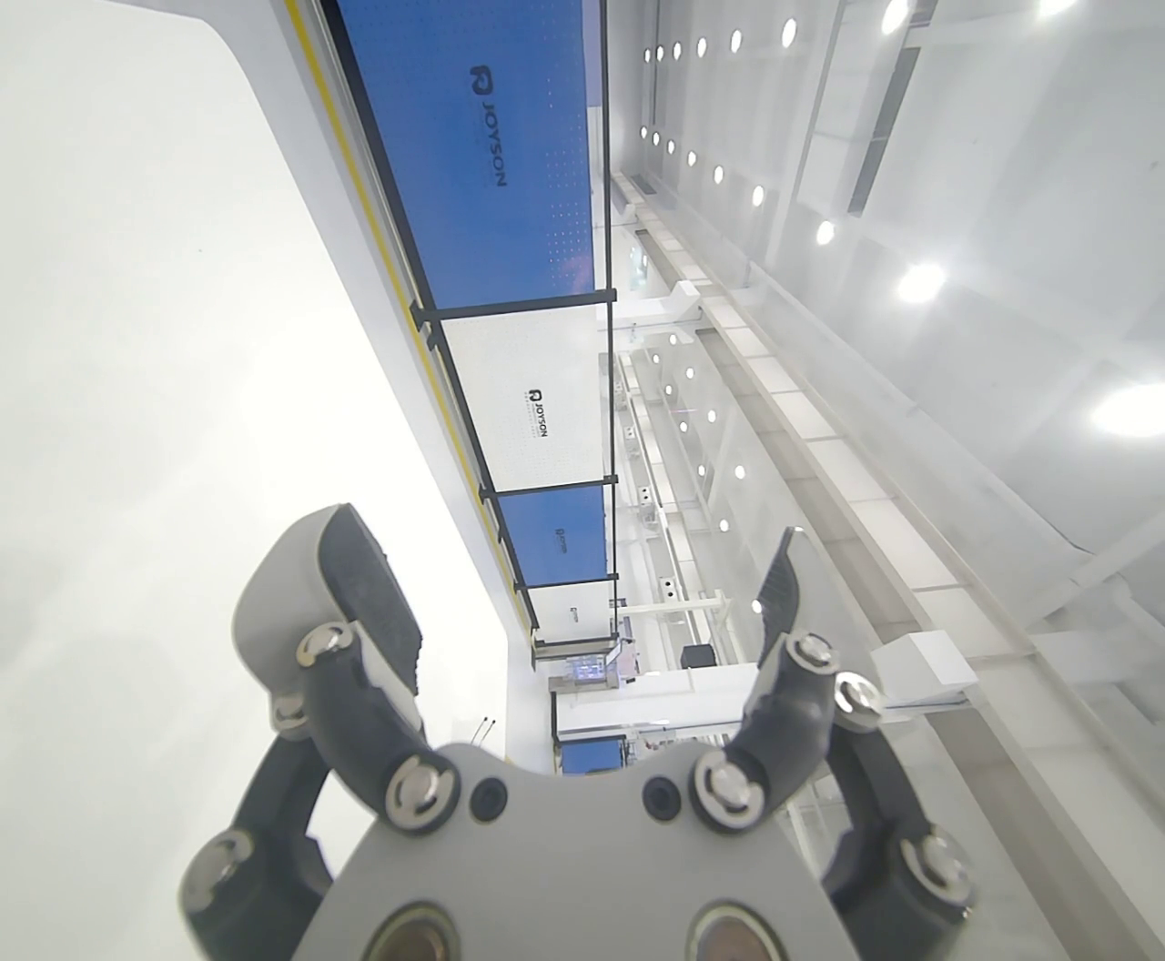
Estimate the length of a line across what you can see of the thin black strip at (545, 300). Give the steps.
True span ≈ 101.1 cm
Edges: (417, 319), (616, 291)
Apparent span = √((616 - 417)² + (319 - 291)²) = 201 px
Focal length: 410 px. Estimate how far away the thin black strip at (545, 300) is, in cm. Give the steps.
Depth = focal length × true span / apparent span = 410 × 101.1 / 201 = 206.2 cm
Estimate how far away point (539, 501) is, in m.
2.934
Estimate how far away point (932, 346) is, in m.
2.669
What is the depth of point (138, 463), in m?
0.192
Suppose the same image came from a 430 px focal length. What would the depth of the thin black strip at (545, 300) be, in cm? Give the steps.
Depth = focal length × true span / apparent span = 430 × 101.1 / 201 = 216.3 cm
